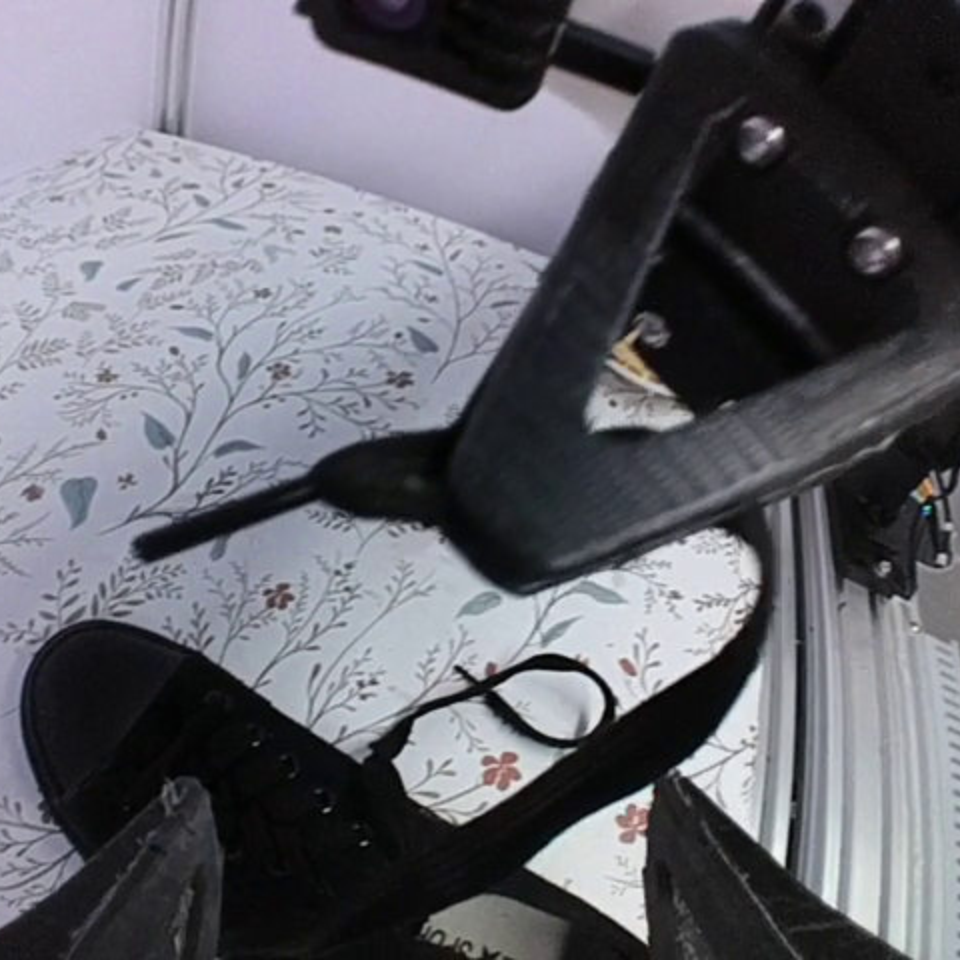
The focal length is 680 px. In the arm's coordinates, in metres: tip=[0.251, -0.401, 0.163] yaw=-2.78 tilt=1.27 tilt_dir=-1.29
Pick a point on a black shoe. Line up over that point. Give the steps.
Black shoe: at (127, 711)
Spot straight below the gripper: (349, 915)
Gap right in the picture ≈ -0.077 m
Gap up in the picture ≈ 0.059 m
Picture right, in the arm's axes = (cos(yaw), sin(yaw)) = (cos(-2.78), sin(-2.78)) = (-0.935, -0.354)
Picture up, in the arm's axes = (-sin(yaw), cos(yaw)) = (0.354, -0.935)
Move = gap right × picture right + gap up × picture up = -0.077 × (-0.935, -0.354) + 0.059 × (0.354, -0.935) = (0.093, -0.028) m
Goal = tip + move = (0.251, -0.401) + (0.093, -0.028) = (0.344, -0.429) m
Length of the move = √(0.093² + (-0.028)²) = 0.097 m
Already lined up (within 0.02 m)? 0.097 ≥ 0.02, so no
